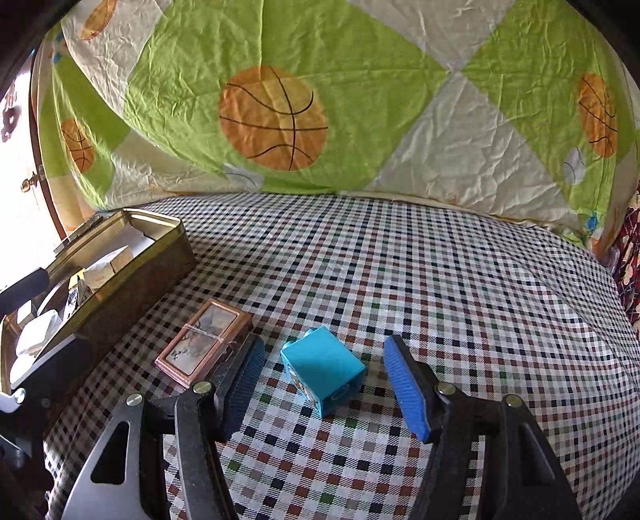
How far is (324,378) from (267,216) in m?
0.252

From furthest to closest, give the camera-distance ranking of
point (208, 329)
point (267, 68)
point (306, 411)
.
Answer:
1. point (267, 68)
2. point (208, 329)
3. point (306, 411)

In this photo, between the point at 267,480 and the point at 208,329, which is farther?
the point at 208,329

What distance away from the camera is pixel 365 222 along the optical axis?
300mm

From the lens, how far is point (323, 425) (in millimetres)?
125

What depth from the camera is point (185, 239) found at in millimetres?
223

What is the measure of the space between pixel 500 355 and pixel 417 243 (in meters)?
0.155

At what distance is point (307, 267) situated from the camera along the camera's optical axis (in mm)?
237

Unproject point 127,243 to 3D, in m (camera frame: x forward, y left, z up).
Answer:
(0.273, 0.285, 0.046)

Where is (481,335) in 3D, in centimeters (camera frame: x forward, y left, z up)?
(16.6, -12.9, -4.8)

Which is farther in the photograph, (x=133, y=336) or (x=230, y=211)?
(x=230, y=211)

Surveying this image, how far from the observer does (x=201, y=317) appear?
0.549ft

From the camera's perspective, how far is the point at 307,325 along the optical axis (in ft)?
0.607

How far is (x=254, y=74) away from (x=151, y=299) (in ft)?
0.974

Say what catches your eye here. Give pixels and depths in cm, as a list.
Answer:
- blue block [323, 370]: 12.1 cm

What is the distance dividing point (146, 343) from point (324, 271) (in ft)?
0.584

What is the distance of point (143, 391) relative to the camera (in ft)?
0.428

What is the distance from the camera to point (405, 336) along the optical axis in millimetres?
173
